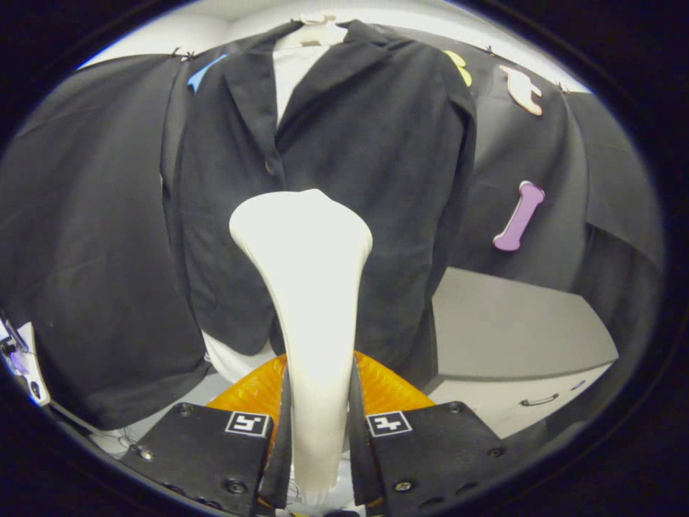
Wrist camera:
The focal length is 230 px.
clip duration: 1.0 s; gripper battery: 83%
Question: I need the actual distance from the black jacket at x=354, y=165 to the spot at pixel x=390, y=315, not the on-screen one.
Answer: 20.5 centimeters.

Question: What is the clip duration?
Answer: 1.0 s

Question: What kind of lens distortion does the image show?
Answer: Wide-angle fisheye distortion

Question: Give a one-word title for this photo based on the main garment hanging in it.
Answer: Jacket

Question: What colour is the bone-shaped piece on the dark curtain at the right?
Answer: The bone-shaped piece is purple.

